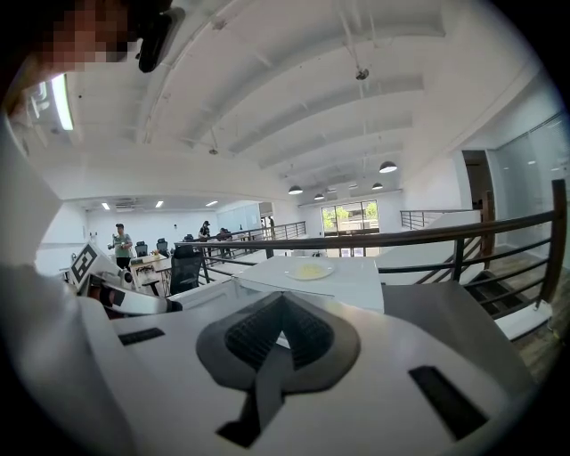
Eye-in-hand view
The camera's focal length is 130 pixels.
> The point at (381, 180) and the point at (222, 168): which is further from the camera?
The point at (381, 180), I'd say.
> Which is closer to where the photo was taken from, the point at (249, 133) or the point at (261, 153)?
Going with the point at (249, 133).
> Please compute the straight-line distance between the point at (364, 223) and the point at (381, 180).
Around 223cm.
